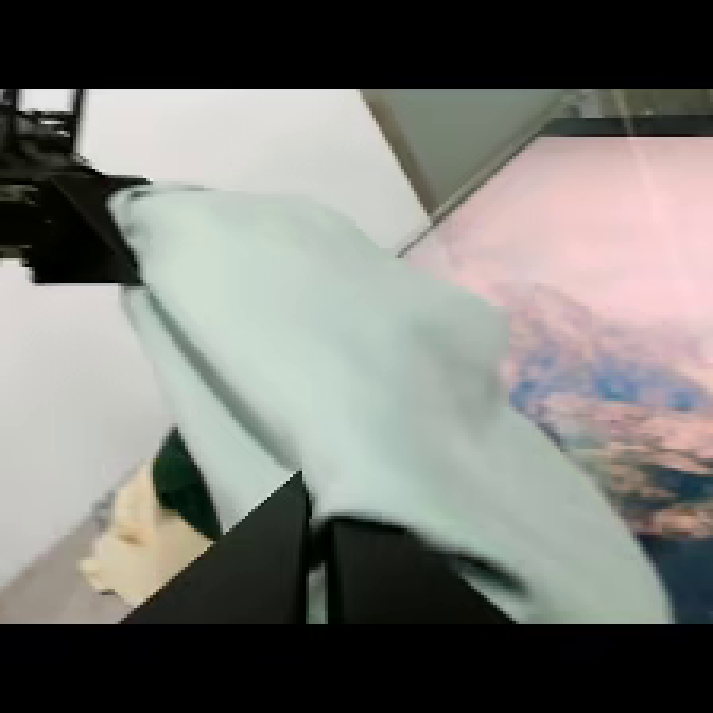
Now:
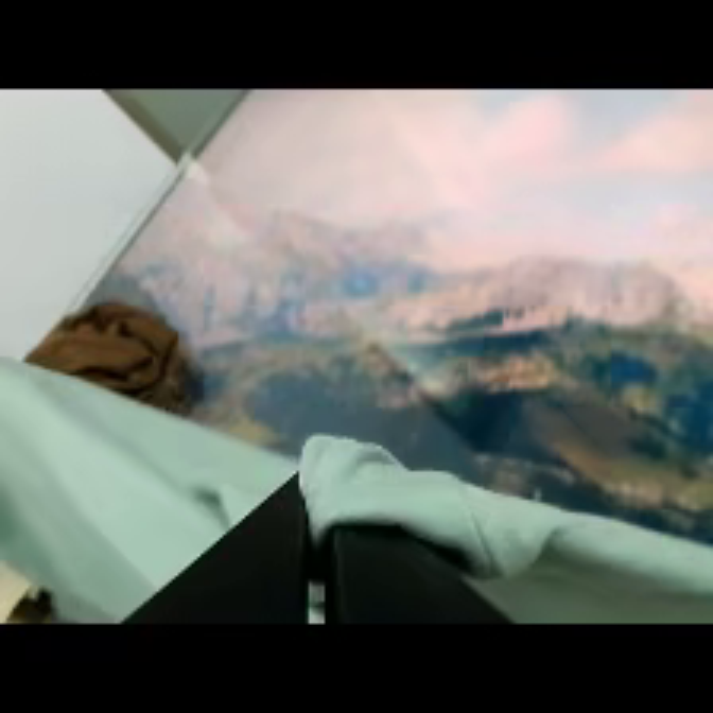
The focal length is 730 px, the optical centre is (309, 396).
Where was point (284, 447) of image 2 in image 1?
hidden
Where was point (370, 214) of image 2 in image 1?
[641, 316]
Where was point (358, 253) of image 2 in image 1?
[619, 352]
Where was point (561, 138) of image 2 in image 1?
out of view
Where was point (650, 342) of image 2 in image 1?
out of view
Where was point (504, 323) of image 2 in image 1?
out of view
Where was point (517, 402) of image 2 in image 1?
out of view
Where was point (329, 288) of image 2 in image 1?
[579, 380]
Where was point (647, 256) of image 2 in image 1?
out of view
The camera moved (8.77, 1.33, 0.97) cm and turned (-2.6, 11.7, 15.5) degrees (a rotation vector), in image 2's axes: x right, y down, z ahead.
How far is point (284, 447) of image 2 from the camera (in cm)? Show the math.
Match in image 1: hidden, so can't triangulate
Estimated depth ≈ 74.8 cm
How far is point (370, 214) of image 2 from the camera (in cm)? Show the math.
Match in image 1: (641, 316)
Lens distortion: small
With the camera's turn undone = (641, 316) rotated by (2.6, -11.7, -15.5) degrees = (443, 227)
Disparity in x = 443 − 370 = 73 px
Pixels from centre = 443 − 309 = 134 px
Depth = (focal length × move right − pixels from centre × move ahead) ÷ disparity = (730 × 8.77 − 134 × 0.97) ÷ 73 = (6402.1 − 129.98) ÷ 73 = 6272.12 ÷ 73 = 85.9 cm
